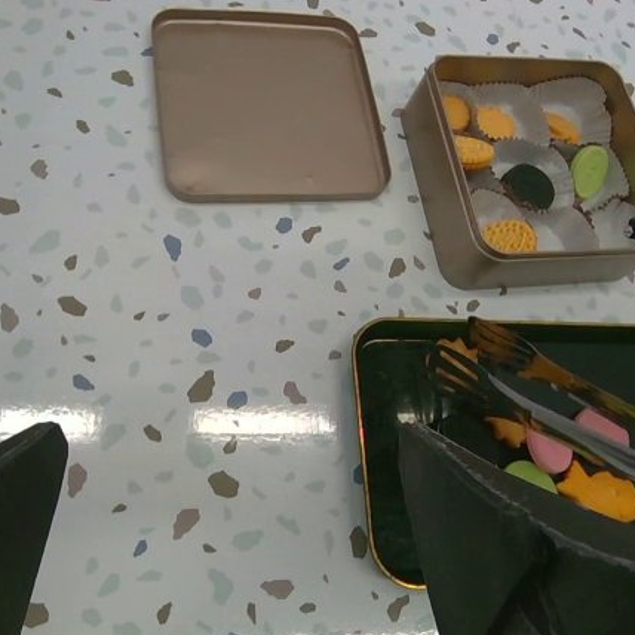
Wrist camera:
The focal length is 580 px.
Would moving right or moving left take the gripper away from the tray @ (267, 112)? left
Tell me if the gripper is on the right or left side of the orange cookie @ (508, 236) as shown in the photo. left
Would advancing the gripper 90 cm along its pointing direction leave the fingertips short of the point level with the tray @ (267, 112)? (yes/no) no
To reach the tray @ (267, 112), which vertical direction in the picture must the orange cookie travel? up
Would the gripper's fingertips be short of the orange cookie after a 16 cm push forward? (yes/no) yes
